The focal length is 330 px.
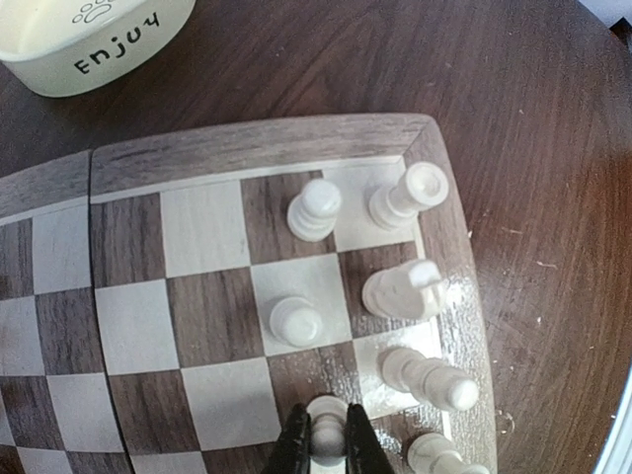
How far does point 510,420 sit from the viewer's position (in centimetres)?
14.1

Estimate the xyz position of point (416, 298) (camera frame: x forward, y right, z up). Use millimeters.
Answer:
(80, 23, -13)

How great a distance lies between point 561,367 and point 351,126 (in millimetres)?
174

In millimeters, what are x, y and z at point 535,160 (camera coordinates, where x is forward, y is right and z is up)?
(169, 128, 52)

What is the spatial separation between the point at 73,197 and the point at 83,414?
8.1cm

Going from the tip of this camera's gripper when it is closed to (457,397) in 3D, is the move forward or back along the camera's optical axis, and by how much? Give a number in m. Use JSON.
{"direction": "back", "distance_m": 0.022}

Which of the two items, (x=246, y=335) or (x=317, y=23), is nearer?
(x=246, y=335)

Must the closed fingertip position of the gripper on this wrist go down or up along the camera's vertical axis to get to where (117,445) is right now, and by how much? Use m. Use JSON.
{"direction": "down", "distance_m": 0.019}

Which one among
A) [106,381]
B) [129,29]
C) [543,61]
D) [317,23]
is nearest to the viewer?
[106,381]

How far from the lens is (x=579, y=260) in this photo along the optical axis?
16.4 centimetres

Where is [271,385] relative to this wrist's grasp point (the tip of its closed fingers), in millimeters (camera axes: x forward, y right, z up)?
(10, -19, 7)

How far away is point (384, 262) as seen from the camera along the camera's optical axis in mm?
117

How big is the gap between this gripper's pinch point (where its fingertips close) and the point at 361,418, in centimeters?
1.6

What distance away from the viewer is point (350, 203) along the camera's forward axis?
0.12 metres

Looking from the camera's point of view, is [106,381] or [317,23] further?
[317,23]

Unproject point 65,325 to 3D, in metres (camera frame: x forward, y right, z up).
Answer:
(0.093, -0.094, -0.029)

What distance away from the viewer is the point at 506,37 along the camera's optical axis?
0.19m

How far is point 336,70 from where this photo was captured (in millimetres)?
156

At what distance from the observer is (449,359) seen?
115 mm

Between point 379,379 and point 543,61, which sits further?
point 543,61

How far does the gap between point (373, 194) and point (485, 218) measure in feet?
0.25

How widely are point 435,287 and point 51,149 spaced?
0.18 meters

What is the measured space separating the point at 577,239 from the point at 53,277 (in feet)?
0.88

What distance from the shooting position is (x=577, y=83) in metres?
0.20

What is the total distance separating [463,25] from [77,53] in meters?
0.23

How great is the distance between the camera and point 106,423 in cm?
9.0

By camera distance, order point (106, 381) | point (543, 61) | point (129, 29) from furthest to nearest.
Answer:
point (543, 61), point (129, 29), point (106, 381)
